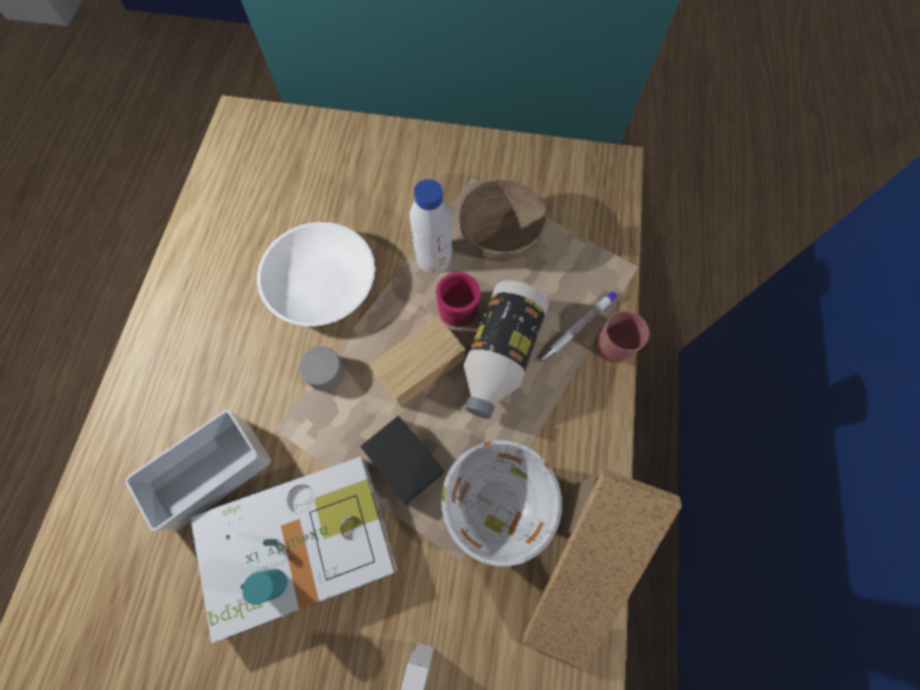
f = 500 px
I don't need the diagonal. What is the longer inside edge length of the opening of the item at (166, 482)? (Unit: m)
0.115 meters
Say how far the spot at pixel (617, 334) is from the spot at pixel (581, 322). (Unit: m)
0.045 meters
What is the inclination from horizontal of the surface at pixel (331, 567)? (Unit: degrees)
0 degrees
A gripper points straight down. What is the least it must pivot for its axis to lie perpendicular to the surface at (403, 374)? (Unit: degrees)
0 degrees
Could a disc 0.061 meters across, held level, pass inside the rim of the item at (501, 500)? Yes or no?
Yes
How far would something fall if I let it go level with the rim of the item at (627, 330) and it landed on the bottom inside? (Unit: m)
0.042 meters
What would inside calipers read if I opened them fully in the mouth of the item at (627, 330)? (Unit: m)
0.046 meters
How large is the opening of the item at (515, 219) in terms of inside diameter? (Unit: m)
0.102 meters
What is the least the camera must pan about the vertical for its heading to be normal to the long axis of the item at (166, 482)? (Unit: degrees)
38 degrees
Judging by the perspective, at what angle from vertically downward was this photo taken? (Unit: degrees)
20 degrees
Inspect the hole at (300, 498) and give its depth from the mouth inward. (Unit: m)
0.006 meters
